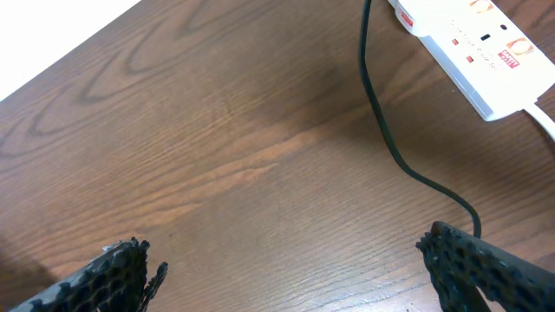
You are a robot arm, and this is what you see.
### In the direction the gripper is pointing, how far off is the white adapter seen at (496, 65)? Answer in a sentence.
To be level with the white adapter seen at (496, 65), the gripper must still advance 7.5 in.

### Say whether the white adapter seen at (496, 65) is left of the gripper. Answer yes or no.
no

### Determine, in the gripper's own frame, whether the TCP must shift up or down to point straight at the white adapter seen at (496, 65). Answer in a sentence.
For pointing at the white adapter seen at (496, 65), the required vertical shift in gripper coordinates is up.

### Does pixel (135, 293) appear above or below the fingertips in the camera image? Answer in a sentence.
In the camera image, pixel (135, 293) is below the fingertips.

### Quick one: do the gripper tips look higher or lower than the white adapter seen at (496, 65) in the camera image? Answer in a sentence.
In the camera image, the gripper tips appear lower than the white adapter seen at (496, 65).

